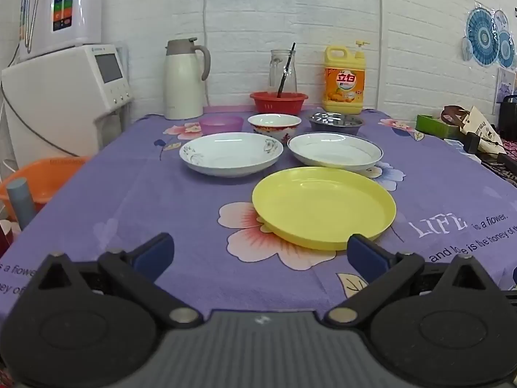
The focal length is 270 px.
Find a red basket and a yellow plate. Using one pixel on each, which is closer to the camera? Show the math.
Red basket: pixel (289, 102), depth ≈ 79.8 cm
Yellow plate: pixel (311, 206), depth ≈ 34.9 cm
Comparison: 34.9 < 79.8
Answer: yellow plate
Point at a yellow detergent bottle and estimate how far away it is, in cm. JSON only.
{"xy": [344, 66], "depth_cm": 84.6}
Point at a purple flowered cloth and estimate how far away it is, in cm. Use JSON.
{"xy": [135, 191], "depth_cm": 37.9}
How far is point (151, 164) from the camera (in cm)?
47.4
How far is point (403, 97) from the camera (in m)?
1.028
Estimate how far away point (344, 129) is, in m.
0.573
